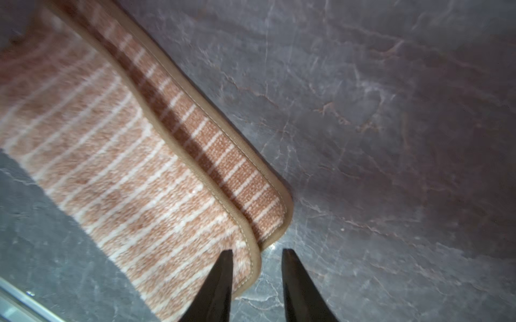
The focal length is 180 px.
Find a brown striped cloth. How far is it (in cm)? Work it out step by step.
Pixel: (122, 142)
Edge pixels: (70, 215), (200, 95)
Size in pixels = √((200 − 70)² + (215 − 95)²) = 177 px
Actual size ≈ 14.3 cm
Distance from the camera = focal length × actual size / size in pixels = 180 × 14.3 / 177 = 14.5 cm
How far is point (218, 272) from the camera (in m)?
0.075
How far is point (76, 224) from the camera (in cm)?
16.1
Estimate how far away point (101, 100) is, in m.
0.143
